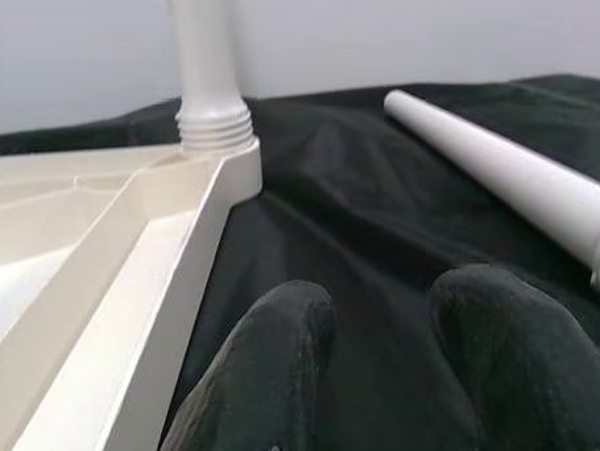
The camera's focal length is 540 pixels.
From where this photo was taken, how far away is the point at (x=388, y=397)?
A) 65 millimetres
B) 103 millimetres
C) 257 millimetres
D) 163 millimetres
D)
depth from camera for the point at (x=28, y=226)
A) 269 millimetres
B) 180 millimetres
A)
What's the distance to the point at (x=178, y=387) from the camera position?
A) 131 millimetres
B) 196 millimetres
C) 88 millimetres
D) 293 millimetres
B)
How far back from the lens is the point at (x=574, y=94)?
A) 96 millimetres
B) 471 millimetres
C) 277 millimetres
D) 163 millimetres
B)
